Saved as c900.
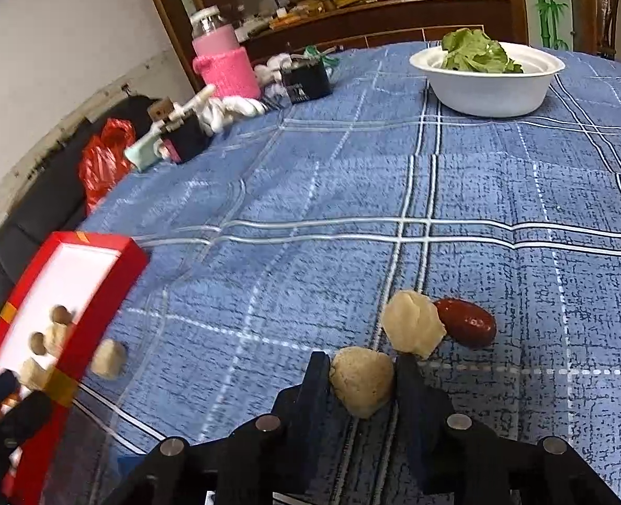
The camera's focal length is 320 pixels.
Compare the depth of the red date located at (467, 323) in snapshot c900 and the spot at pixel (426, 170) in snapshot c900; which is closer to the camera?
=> That's the red date located at (467, 323) in snapshot c900.
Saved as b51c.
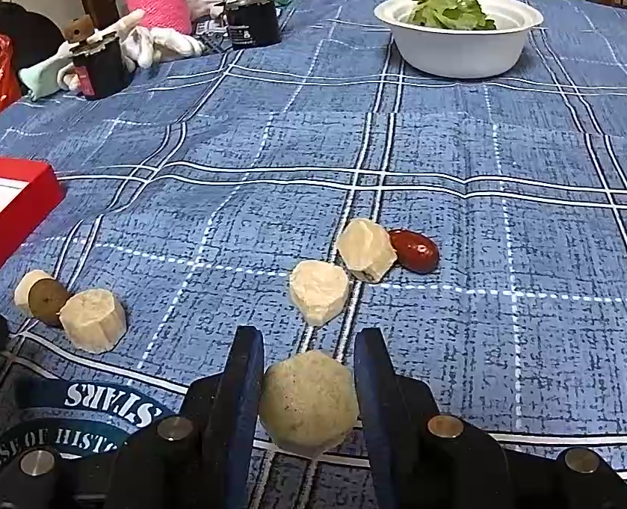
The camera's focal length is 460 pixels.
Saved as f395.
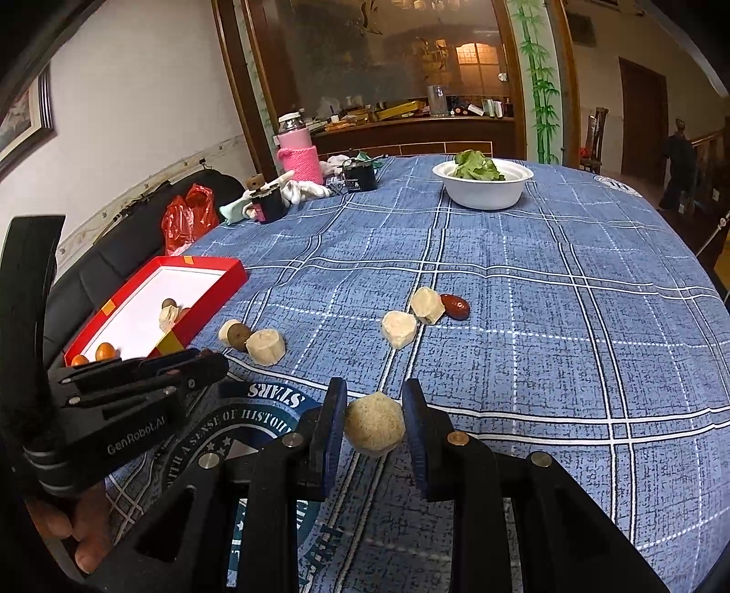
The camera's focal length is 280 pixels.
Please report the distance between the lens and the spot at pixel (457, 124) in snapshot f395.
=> The camera is 0.941 meters from the spot at pixel (457, 124) in snapshot f395.
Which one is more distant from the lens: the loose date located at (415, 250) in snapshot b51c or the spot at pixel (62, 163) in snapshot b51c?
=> The spot at pixel (62, 163) in snapshot b51c, it's more distant.
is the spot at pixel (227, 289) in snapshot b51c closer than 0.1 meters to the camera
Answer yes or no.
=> No
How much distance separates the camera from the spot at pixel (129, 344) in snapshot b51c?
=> It's roughly 0.200 meters from the lens.
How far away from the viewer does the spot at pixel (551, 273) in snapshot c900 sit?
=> The camera is 0.126 meters from the spot at pixel (551, 273) in snapshot c900.
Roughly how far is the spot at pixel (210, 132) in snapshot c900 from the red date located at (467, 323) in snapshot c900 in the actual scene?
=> It comes to 0.414 meters.
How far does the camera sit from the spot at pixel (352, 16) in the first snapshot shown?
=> It's roughly 0.901 meters from the lens.
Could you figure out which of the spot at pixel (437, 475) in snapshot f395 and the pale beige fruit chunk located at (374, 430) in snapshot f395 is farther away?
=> The pale beige fruit chunk located at (374, 430) in snapshot f395 is further away.
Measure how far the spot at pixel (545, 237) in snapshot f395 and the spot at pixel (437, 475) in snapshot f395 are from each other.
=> 0.321 meters or so.
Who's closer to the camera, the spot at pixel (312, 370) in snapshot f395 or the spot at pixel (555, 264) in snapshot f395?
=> That would be the spot at pixel (312, 370) in snapshot f395.
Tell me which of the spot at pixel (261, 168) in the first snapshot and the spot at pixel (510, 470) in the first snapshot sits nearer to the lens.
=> The spot at pixel (510, 470) in the first snapshot is nearer.
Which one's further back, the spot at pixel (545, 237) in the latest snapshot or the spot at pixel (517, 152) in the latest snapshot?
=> The spot at pixel (517, 152) in the latest snapshot, it's more distant.
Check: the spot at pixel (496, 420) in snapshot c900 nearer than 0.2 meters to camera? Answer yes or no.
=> Yes
